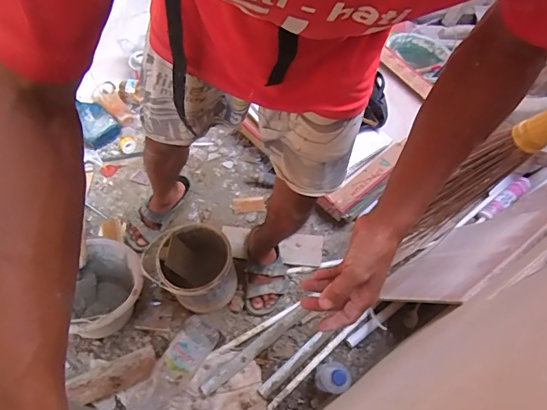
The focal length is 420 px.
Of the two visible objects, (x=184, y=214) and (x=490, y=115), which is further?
(x=184, y=214)

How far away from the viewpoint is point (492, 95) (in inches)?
16.58

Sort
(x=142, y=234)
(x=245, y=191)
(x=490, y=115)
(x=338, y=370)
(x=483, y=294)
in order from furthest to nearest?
(x=245, y=191) > (x=142, y=234) > (x=338, y=370) > (x=483, y=294) > (x=490, y=115)

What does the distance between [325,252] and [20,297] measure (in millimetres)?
1007

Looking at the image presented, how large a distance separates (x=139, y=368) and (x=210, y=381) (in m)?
0.17

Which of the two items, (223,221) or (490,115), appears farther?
(223,221)

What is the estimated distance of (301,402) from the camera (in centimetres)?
102.7

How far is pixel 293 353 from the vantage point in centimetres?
104.4

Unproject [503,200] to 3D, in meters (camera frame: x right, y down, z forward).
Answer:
(0.681, -0.013, 1.280)

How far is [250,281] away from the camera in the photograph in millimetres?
1115

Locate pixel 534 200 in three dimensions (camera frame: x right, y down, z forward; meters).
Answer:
(0.809, -0.014, 1.349)

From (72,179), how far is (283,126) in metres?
0.42

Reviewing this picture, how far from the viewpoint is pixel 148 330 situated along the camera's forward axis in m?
1.02

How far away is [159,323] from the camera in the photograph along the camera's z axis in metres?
1.04

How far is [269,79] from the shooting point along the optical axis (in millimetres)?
558

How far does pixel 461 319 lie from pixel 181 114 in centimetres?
61.2

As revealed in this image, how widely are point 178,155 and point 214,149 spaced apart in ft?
1.53

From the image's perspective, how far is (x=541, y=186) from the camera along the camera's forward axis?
1358 millimetres

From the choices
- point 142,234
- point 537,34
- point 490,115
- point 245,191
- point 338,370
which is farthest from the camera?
point 245,191

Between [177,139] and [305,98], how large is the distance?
24.6 centimetres

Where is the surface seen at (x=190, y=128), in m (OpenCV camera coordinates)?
(-0.142, -0.129, 0.701)

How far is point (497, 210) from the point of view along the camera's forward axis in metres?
1.27
